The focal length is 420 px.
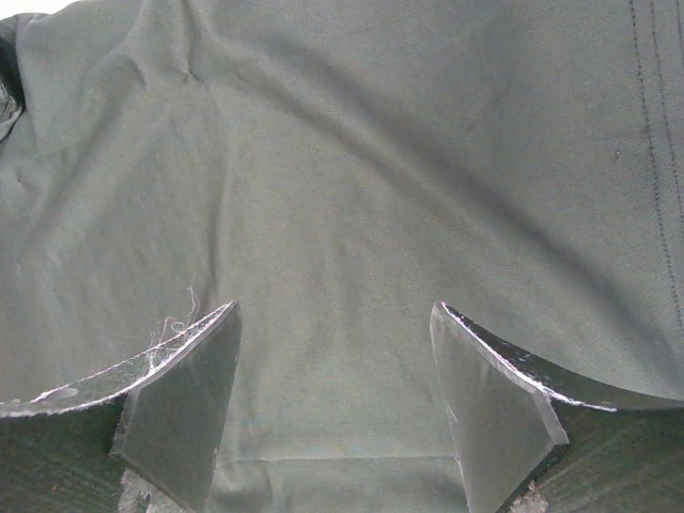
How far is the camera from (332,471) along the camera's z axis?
0.28 metres

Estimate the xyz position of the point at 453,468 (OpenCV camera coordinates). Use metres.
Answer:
(0.067, 0.125, 0.246)

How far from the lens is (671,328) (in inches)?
7.56

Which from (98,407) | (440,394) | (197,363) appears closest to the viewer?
(98,407)

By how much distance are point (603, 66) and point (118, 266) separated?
1.042 ft

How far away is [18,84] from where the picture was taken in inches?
11.78

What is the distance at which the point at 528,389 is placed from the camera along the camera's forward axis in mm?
75

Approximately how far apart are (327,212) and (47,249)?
242 millimetres

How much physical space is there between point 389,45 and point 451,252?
110mm

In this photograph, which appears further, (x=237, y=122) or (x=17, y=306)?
(x=17, y=306)

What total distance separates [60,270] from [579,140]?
0.36 m

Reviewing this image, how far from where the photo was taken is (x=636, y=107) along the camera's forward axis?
17.9cm

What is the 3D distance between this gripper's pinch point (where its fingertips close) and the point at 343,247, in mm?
95

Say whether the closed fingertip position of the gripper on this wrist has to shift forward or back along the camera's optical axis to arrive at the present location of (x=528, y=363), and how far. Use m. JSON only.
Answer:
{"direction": "back", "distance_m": 0.059}

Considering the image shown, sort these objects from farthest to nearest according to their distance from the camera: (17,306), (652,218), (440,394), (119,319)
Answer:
(17,306), (119,319), (440,394), (652,218)

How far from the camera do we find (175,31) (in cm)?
24.7

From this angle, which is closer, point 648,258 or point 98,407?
point 98,407

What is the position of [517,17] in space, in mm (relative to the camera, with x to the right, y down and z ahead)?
(80, -108, 186)

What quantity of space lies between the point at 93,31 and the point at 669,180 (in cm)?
33.6

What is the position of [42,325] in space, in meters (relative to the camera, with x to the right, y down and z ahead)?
(-0.253, 0.058, 0.351)

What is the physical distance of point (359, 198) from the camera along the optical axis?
23.1 centimetres

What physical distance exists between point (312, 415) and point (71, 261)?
0.22 metres

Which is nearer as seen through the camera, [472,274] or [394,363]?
[472,274]

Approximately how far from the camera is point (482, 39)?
19.3 cm

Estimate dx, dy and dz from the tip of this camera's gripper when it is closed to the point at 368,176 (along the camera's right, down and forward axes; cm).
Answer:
(1.7, -6.4, 7.7)

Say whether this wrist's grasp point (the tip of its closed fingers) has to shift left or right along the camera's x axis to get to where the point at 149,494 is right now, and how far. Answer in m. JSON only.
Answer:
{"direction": "left", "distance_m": 0.034}

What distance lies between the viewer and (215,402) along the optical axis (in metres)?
0.12
